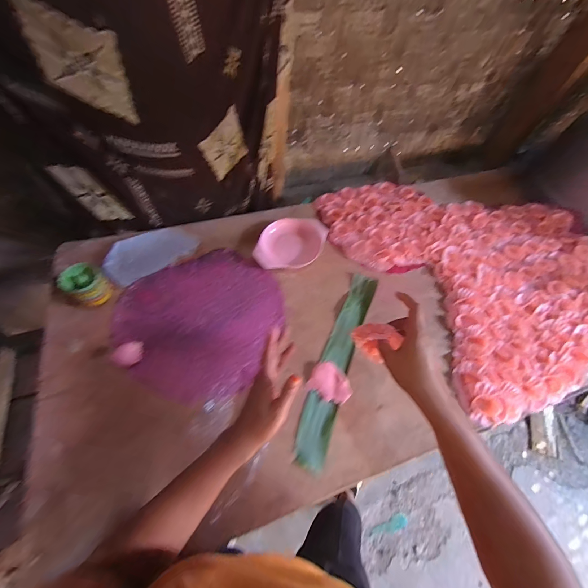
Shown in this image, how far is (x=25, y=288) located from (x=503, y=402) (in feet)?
4.336

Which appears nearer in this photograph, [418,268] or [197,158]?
[197,158]

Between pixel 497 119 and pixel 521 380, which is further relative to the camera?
pixel 497 119

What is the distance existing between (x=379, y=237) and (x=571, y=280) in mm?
487

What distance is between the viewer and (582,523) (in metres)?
1.237

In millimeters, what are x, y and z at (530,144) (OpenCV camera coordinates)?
(957, -607, 1117)

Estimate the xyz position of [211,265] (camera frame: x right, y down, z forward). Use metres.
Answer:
(-0.196, -0.070, 0.666)

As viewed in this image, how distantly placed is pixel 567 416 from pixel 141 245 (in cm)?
212.0

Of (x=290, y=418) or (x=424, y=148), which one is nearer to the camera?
(x=290, y=418)

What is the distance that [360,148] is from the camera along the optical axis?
91.3 cm

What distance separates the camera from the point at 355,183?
3.319ft

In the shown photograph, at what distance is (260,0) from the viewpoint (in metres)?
0.436

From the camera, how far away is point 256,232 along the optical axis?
2.412 feet

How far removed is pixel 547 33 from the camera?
752mm

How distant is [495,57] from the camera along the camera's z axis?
772 millimetres

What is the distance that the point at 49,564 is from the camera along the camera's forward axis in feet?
1.273

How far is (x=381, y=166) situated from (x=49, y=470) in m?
1.143

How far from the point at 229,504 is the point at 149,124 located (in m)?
0.674

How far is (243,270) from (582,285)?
83.8 centimetres

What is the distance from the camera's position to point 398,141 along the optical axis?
930mm

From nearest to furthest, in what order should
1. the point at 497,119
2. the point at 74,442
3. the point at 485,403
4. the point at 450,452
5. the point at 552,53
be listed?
1. the point at 450,452
2. the point at 74,442
3. the point at 485,403
4. the point at 552,53
5. the point at 497,119

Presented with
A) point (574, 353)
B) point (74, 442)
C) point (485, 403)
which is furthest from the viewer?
point (574, 353)

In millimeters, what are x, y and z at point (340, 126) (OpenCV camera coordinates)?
(138, -500, 822)
